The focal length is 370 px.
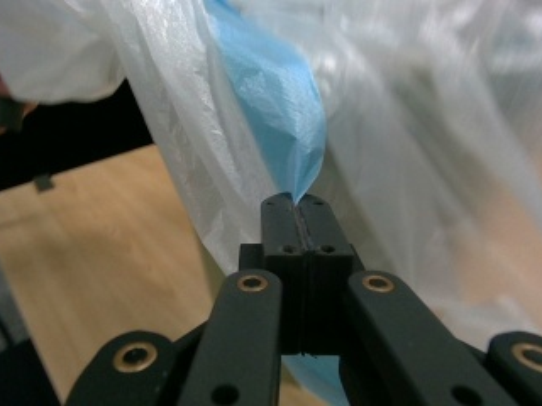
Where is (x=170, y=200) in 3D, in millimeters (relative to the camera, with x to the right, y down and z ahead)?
(-119, -3, 429)

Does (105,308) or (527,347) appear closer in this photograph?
(527,347)

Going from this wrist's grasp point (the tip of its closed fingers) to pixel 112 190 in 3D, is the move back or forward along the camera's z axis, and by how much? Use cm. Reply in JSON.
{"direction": "forward", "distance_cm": 33.9}

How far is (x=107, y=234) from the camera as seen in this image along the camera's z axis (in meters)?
0.373

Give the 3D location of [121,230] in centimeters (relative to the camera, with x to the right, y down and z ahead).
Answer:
(-15.6, 2.9, 37.7)

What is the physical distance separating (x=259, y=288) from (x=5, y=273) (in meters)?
0.351

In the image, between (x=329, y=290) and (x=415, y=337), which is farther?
(x=329, y=290)

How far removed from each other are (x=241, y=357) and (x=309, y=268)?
2.9cm

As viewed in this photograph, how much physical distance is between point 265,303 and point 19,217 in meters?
0.438

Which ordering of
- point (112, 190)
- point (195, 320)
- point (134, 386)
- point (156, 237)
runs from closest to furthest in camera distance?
point (134, 386)
point (195, 320)
point (156, 237)
point (112, 190)

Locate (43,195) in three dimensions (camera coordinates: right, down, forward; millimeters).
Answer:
(-281, -9, 442)

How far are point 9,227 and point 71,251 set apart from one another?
98 mm

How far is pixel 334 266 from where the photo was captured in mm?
78

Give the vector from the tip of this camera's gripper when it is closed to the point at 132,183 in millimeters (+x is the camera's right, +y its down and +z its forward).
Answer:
(-182, -31, 353)

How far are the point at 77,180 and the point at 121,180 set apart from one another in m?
0.060

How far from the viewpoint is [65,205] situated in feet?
1.383

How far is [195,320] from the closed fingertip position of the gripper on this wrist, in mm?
196

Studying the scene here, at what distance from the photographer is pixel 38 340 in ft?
0.857

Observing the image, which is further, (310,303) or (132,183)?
(132,183)

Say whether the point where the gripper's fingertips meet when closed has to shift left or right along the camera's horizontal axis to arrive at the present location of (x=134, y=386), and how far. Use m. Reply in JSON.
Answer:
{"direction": "left", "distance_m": 0.025}

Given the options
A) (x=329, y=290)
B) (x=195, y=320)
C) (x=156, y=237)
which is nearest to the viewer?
(x=329, y=290)

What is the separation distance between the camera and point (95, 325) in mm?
273

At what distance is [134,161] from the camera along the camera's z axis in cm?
52.2

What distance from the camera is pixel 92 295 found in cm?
30.0

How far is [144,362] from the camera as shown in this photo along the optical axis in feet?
0.183

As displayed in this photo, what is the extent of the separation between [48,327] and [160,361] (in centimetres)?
27.3

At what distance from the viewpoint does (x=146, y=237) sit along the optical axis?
367mm
